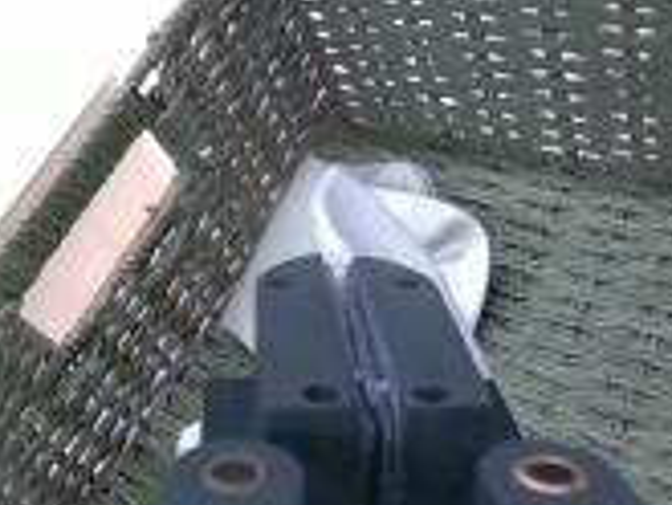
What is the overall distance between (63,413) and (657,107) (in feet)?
0.76

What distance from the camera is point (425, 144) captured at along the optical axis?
1.269ft

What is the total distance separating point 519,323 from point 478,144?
0.09 meters

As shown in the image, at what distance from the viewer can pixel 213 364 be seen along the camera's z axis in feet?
1.16

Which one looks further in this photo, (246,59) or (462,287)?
(246,59)

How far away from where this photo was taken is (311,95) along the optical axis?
386 millimetres

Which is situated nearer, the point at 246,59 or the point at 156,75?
the point at 156,75

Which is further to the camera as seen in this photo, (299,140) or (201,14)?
(299,140)

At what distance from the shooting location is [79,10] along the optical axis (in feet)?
1.84

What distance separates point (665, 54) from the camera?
0.29m

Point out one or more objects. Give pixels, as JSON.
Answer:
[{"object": "cloth", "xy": [405, 226]}]

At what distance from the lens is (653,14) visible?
27.8cm

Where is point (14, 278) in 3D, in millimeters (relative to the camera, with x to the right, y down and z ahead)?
(-103, 8, 273)

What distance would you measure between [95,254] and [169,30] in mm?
97

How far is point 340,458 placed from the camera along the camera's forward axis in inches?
3.21

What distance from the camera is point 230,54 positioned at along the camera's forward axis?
333 mm

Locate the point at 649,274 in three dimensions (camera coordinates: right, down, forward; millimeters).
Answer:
(107, 8, 315)

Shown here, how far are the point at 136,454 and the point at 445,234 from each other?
0.15 m
